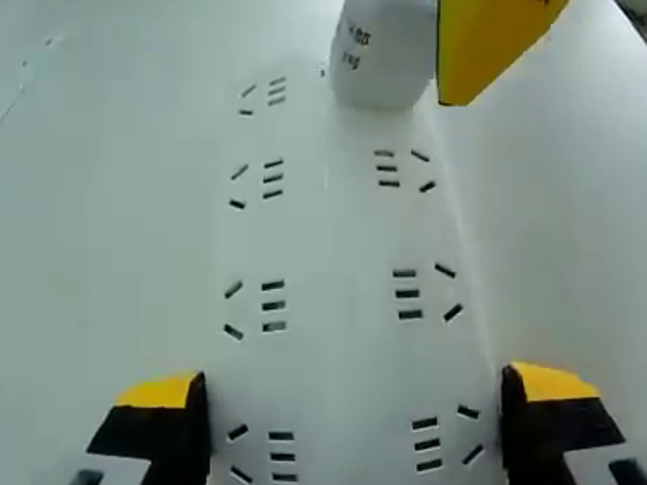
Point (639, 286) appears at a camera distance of 4.8 inches.
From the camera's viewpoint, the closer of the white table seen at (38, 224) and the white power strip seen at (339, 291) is the white power strip.
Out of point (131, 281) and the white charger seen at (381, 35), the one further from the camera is point (131, 281).
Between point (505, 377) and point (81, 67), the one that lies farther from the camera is point (81, 67).
